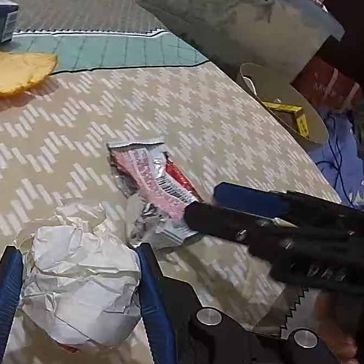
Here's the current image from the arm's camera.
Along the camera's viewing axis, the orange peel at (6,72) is 229mm out.
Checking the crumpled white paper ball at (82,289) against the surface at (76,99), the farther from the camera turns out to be the surface at (76,99).
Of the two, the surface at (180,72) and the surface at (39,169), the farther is the surface at (180,72).
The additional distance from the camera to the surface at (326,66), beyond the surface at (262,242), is 1085mm.
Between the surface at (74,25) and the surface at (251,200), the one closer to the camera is the surface at (251,200).
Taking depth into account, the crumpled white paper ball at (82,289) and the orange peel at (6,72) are 211mm apart.
